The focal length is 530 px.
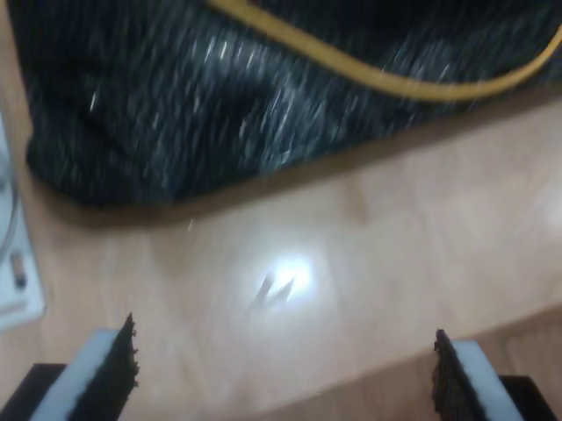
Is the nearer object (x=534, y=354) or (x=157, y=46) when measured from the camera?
(x=157, y=46)

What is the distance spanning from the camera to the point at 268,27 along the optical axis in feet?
1.192

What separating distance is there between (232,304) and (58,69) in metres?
0.210

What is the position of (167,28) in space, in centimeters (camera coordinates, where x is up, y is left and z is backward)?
(12.2, 8.1, -36.4)

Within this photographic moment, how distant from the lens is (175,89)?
360 mm

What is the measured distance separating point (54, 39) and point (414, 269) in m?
0.306

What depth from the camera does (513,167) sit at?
0.429 meters

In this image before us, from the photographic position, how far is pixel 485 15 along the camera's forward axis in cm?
39.2

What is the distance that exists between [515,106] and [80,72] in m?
0.333

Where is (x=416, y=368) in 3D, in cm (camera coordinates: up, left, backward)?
(-12.0, -9.7, -40.4)

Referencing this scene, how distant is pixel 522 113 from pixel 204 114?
25.8 cm

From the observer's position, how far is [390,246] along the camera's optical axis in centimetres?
41.5

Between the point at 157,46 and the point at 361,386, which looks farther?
the point at 361,386

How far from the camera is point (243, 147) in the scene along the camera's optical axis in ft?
1.205

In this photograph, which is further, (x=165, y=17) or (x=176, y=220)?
(x=176, y=220)

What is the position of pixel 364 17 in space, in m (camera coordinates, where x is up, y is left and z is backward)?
(0.133, -0.054, -0.376)

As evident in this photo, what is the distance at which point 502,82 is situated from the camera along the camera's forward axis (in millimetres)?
391

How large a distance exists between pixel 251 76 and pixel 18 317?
24.3 centimetres

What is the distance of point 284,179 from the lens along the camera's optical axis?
0.420m

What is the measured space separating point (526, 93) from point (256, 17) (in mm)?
229

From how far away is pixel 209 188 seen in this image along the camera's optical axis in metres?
0.375
